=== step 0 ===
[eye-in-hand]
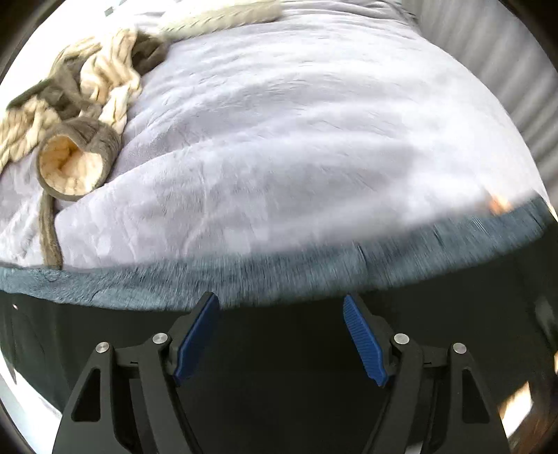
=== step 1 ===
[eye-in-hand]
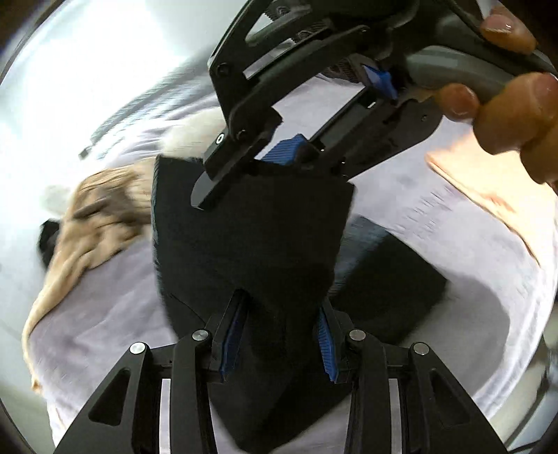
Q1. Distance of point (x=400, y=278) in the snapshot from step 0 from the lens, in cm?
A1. The scene depth at point (x=400, y=278) in the snapshot from step 0 is 12.5cm.

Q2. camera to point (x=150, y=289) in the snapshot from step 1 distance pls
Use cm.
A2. The camera sees point (x=150, y=289) in the snapshot from step 1 at a depth of 29.0cm.

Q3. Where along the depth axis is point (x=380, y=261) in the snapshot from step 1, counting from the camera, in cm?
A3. From where the picture was taken, point (x=380, y=261) in the snapshot from step 1 is about 24.0cm away.

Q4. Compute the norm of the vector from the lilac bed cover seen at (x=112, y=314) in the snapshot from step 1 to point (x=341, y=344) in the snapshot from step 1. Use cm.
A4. distance from the lilac bed cover seen at (x=112, y=314) in the snapshot from step 1 to point (x=341, y=344) in the snapshot from step 1 is roughly 34.7cm

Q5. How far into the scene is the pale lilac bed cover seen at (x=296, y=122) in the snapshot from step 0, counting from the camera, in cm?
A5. The camera is separated from the pale lilac bed cover seen at (x=296, y=122) in the snapshot from step 0 by 16.5cm.

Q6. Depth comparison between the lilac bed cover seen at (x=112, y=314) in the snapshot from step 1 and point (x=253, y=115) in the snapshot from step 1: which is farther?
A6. Of the lilac bed cover seen at (x=112, y=314) in the snapshot from step 1 and point (x=253, y=115) in the snapshot from step 1, the camera is farther from the lilac bed cover seen at (x=112, y=314) in the snapshot from step 1.

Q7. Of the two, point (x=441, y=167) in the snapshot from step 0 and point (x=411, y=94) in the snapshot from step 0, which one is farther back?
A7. Between point (x=441, y=167) in the snapshot from step 0 and point (x=411, y=94) in the snapshot from step 0, the object deeper in the scene is point (x=411, y=94) in the snapshot from step 0.

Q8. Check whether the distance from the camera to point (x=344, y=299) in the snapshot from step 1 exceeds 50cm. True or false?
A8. false

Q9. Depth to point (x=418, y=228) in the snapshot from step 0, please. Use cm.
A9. The distance from the camera to point (x=418, y=228) in the snapshot from step 0 is 13.5cm.

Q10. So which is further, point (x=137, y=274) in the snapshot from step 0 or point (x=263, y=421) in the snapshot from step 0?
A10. Of point (x=137, y=274) in the snapshot from step 0 and point (x=263, y=421) in the snapshot from step 0, the more remote from the camera is point (x=137, y=274) in the snapshot from step 0.

